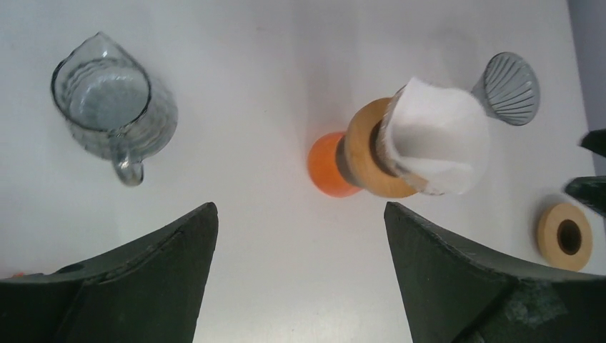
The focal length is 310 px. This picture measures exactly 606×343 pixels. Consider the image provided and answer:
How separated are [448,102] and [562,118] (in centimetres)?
52.1

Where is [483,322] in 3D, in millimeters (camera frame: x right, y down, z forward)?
(40, 34, 68)

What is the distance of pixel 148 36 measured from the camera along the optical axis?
14.65 inches

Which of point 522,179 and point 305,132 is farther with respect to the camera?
point 522,179

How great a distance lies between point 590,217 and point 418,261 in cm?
71.8

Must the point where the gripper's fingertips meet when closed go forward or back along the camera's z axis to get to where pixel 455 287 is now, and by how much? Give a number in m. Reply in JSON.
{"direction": "back", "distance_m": 0.068}

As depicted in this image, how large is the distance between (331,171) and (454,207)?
0.24m

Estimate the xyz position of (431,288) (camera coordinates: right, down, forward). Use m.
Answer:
(0.040, 0.037, 0.096)

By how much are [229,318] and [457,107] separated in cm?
33.8

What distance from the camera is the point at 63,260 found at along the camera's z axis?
12.75 inches

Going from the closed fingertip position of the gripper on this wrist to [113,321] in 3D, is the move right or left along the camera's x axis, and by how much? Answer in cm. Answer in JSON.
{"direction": "left", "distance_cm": 4.2}

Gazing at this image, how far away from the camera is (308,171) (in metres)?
0.42

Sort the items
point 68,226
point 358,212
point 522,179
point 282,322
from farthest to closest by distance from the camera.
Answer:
point 522,179 → point 358,212 → point 282,322 → point 68,226

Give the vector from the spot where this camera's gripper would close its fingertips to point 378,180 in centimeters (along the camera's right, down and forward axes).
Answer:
(7.1, -1.0, 14.1)

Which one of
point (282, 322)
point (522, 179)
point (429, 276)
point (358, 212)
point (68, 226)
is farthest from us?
point (522, 179)

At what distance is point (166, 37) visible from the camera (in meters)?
0.38

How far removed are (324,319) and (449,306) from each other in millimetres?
360

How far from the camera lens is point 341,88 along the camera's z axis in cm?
44.9

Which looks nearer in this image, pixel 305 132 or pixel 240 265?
pixel 240 265

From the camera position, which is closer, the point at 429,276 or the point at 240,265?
the point at 429,276

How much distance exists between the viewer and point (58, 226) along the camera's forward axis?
0.33 meters

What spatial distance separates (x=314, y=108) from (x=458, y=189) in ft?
0.80

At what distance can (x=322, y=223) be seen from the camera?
1.377 feet

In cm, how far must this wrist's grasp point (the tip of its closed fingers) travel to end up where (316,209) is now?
27.2

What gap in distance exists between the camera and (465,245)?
0.09 m

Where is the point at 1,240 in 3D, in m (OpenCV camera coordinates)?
(-0.308, 0.069, 0.310)

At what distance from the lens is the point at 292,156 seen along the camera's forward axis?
415mm
